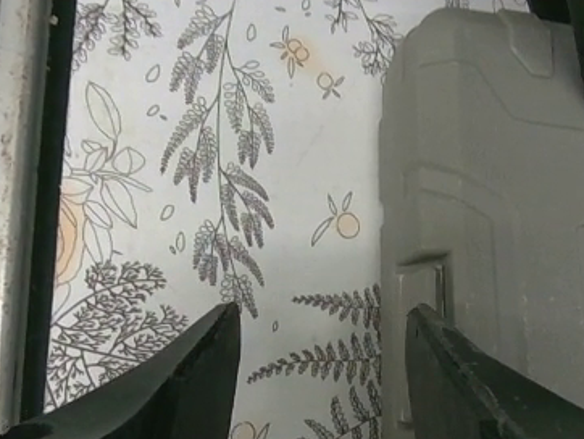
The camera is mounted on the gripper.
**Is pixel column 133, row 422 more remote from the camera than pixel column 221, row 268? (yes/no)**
no

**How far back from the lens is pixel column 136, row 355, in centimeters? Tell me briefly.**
Maybe 18.7 cm.

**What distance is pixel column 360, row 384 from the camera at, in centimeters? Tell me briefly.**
19.4 cm, roughly.

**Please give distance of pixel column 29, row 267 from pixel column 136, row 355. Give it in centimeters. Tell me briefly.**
Close to 4.1 cm.

